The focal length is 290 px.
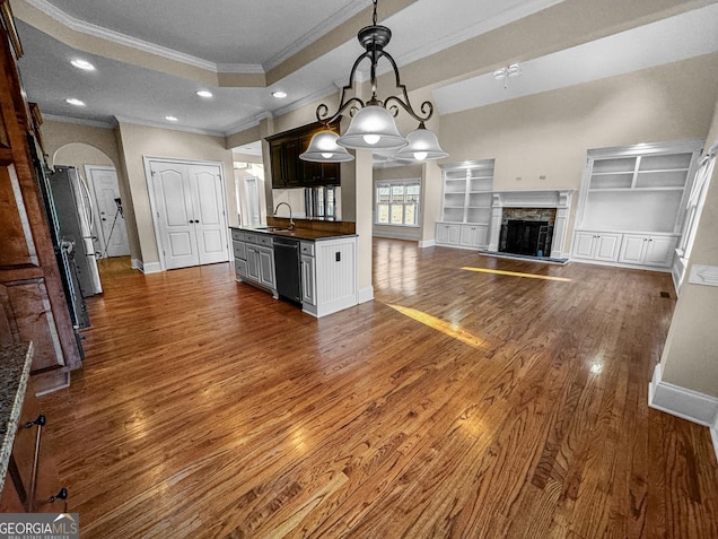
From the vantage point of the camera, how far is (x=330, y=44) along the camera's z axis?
109 inches

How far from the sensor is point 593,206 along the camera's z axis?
21.6 feet

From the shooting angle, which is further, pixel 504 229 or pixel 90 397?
pixel 504 229

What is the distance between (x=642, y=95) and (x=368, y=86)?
5.83m

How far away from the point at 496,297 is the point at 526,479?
9.81 ft

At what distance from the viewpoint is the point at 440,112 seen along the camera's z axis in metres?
8.16

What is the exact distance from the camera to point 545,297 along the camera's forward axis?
415cm

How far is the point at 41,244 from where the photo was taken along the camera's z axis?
2.00 metres

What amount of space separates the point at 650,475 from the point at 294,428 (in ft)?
6.21

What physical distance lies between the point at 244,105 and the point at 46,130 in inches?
136

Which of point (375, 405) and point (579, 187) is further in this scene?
point (579, 187)

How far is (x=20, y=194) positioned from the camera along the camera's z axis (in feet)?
6.25

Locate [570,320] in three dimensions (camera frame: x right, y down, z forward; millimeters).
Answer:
(2450, 586, 3363)

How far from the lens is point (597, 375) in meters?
2.31

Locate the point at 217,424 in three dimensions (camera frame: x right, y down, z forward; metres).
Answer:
(-0.88, 0.96, 1.80)

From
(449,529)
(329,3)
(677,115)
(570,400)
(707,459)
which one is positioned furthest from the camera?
(677,115)

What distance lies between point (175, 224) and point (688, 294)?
277 inches

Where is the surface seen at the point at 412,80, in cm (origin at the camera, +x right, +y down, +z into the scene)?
(54, -190, 292)

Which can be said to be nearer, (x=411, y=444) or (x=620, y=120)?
(x=411, y=444)

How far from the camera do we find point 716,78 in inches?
194

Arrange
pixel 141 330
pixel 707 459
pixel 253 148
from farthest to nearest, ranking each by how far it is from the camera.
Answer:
pixel 253 148, pixel 141 330, pixel 707 459

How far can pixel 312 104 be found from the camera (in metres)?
3.91

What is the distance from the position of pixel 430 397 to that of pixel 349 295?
6.13 ft
